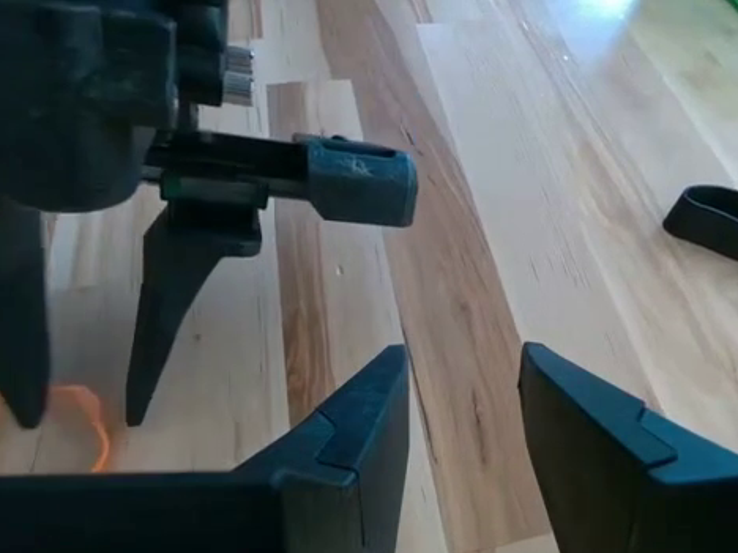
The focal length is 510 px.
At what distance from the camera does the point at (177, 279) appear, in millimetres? 151 mm
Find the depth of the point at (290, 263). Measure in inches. 8.3 in
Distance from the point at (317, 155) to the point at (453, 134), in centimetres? 13.4 cm
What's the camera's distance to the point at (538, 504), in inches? 6.3 in
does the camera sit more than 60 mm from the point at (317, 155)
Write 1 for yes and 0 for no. 1
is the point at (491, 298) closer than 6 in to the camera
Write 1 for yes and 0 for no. 0
